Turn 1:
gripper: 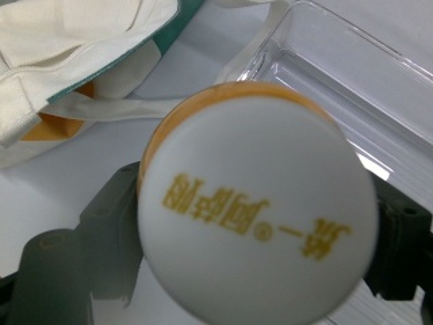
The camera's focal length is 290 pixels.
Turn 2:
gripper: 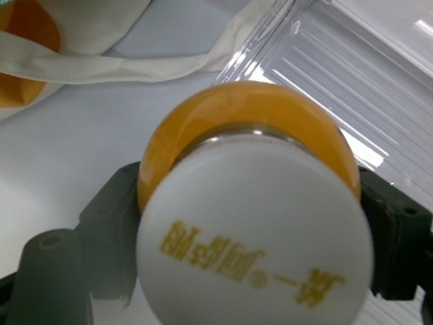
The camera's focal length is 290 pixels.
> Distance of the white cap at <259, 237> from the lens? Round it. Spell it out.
six centimetres
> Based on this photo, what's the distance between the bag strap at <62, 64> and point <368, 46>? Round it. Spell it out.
twenty centimetres
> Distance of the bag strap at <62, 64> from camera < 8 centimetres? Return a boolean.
false
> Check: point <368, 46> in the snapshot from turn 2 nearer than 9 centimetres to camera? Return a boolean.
false
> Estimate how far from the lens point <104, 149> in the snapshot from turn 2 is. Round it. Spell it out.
twenty-two centimetres
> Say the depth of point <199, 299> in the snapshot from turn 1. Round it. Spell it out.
seven centimetres
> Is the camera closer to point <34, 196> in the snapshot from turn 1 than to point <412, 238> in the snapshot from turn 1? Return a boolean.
false
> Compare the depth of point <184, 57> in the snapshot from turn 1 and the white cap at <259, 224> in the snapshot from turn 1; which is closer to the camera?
the white cap at <259, 224> in the snapshot from turn 1
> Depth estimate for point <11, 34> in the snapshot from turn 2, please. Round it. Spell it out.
seventeen centimetres
